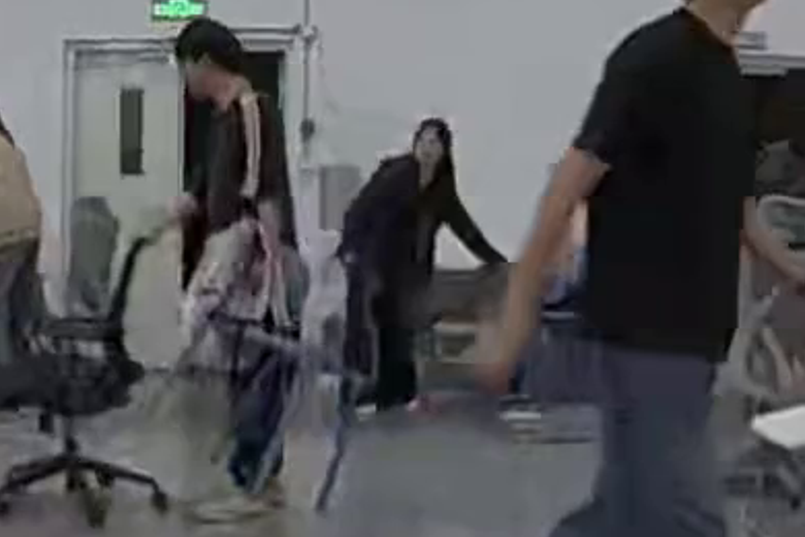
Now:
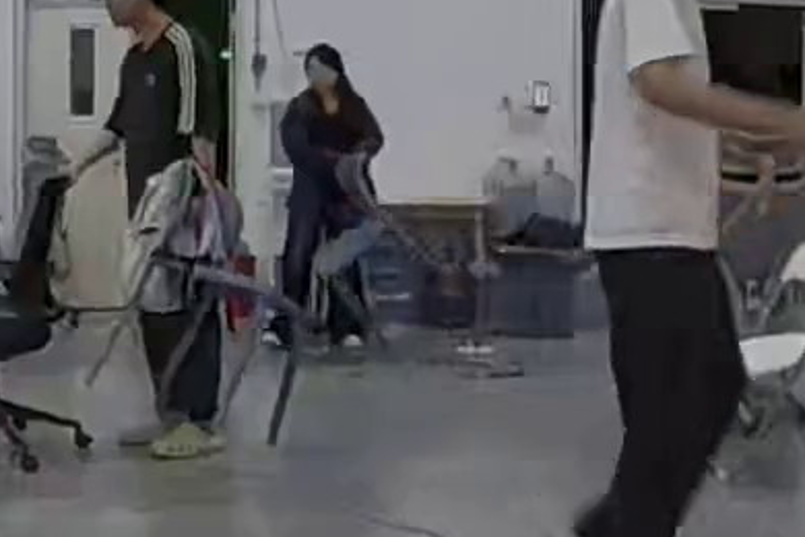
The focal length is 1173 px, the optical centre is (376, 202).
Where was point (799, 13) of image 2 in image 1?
out of view
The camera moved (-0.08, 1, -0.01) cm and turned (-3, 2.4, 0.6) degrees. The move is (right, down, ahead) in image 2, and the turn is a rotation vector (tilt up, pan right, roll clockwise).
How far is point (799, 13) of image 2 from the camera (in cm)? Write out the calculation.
In image 1: out of view, so can't triangulate
Depth by eye ≈ 733.1 cm
